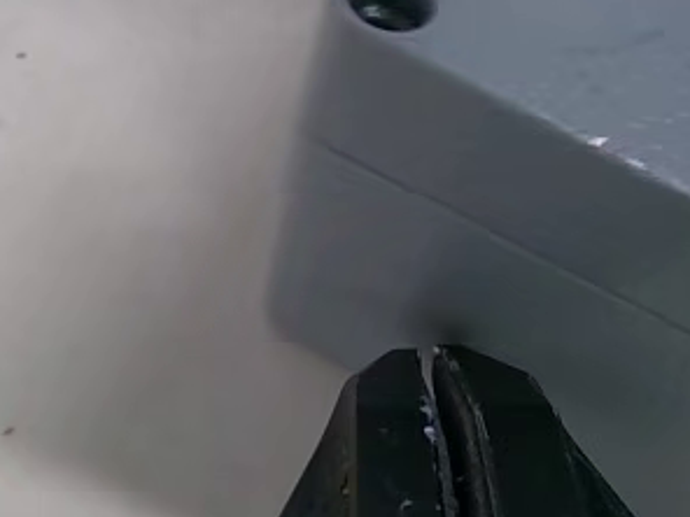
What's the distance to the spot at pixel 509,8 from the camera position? 7 cm.
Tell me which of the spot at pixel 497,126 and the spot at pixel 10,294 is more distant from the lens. The spot at pixel 10,294.
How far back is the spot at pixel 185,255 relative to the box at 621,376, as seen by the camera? 3 cm.
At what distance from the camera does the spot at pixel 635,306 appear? 8 cm.
